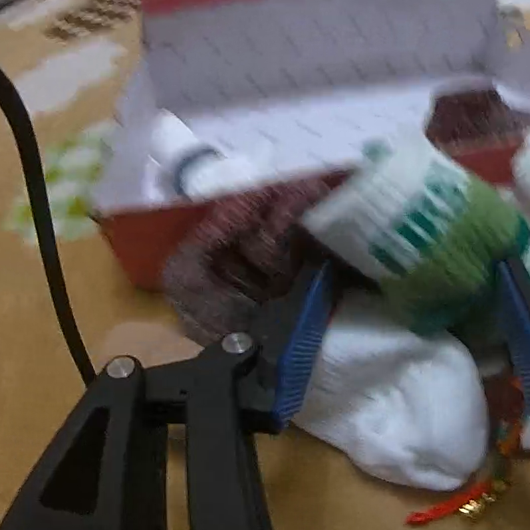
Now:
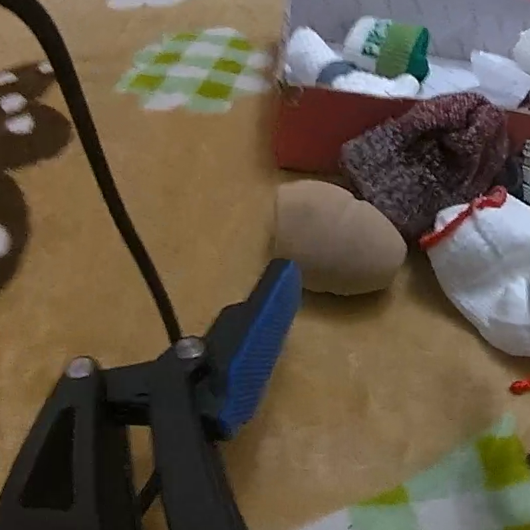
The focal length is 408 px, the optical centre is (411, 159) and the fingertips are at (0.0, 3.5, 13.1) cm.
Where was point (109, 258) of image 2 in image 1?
[11, 416]
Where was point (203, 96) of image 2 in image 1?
[74, 217]
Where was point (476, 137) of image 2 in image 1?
[275, 244]
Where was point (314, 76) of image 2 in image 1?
[153, 180]
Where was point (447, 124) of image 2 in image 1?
[235, 237]
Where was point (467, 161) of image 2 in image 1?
[272, 273]
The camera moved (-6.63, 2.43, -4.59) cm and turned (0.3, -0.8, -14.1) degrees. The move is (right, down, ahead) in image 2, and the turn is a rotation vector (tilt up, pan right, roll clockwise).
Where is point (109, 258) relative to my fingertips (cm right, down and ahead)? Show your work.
Same point in image 1: (11, 416)
Lens distortion: too large to triangulate
Depth: about 12.6 cm
Right of the camera: about -12.0 cm
Down from the camera: about 3.9 cm
Offset = (right, down, depth) - fingertips = (-12.0, 3.9, 12.6) - (0.0, 3.5, 13.1) = (-12.0, 0.4, -0.5) cm
Would closing now pinch that exact spot? no
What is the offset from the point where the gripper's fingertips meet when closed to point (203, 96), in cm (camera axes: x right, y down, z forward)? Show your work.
Same point in image 1: (74, 217)
Lens distortion: too large to triangulate
Depth: about 21.8 cm
Right of the camera: about -12.3 cm
Down from the camera: about -3.8 cm
Offset = (right, down, depth) - fingertips = (-12.3, -3.8, 21.8) - (0.0, 3.5, 13.1) = (-12.3, -7.3, 8.7) cm
Would closing now pinch that exact spot? no
